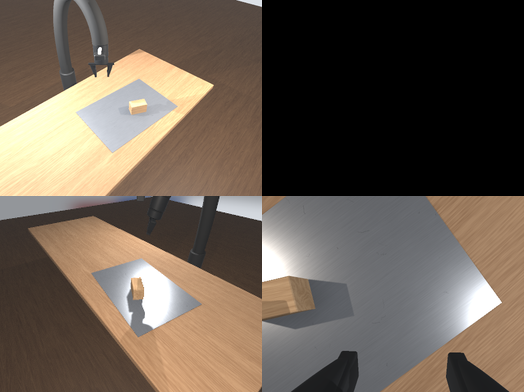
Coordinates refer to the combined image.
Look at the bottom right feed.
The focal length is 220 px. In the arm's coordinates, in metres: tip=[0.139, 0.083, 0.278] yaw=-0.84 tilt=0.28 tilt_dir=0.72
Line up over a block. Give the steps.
Block: at (272, 299)
Spot straight below the gripper: (402, 320)
Offset right in the image ~ -0.157 m
Offset up in the image ~ 0.030 m
Image right, in the arm's axes = (cos(yaw), sin(yaw)) = (cos(-0.84), sin(-0.84)) = (0.667, -0.745)
Image up, in the arm's axes = (-sin(yaw), cos(yaw)) = (0.745, 0.667)
Move = offset right * image right + offset up * image up = -0.157 * (0.667, -0.745) + 0.030 * (0.745, 0.667) = (-0.082, 0.137) m
New position = tip + move = (0.139, 0.083) + (-0.082, 0.137) = (0.057, 0.220) m
Distance to move = sqrt((-0.082)**2 + 0.137**2) = 0.160 m
Lined up before moving (within 0.02 m)? 0.160 >= 0.02, so no
